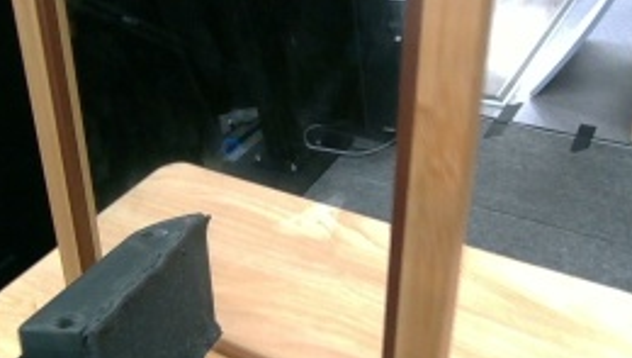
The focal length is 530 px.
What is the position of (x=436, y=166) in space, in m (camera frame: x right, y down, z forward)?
(0.038, -0.004, 0.162)

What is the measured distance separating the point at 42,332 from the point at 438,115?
121mm

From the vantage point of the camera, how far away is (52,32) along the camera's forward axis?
0.874ft

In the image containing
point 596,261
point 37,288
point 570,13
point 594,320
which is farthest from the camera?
point 570,13

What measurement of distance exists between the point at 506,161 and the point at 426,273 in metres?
1.373

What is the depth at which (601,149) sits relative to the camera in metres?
1.405

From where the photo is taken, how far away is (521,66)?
184.4 cm

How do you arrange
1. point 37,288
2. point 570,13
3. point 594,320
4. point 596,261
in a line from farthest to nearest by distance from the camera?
point 570,13
point 596,261
point 37,288
point 594,320

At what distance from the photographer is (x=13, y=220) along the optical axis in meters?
1.177

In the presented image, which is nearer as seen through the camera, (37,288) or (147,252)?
(147,252)

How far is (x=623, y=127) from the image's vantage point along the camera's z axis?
146.0 cm

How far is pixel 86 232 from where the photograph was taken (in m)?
0.300

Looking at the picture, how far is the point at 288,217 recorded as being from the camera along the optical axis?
0.239 m

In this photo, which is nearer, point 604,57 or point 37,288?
point 37,288

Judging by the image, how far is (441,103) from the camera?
15.6cm

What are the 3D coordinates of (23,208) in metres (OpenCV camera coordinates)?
(-0.599, 0.063, 1.181)

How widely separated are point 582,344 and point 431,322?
7.27 inches

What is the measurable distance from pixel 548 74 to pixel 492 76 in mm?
235

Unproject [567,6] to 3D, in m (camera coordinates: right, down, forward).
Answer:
(1.063, -0.731, 2.140)

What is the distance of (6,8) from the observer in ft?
3.424

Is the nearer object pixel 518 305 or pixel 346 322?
pixel 346 322

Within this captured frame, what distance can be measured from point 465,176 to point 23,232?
123.6 centimetres

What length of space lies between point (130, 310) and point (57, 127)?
237mm
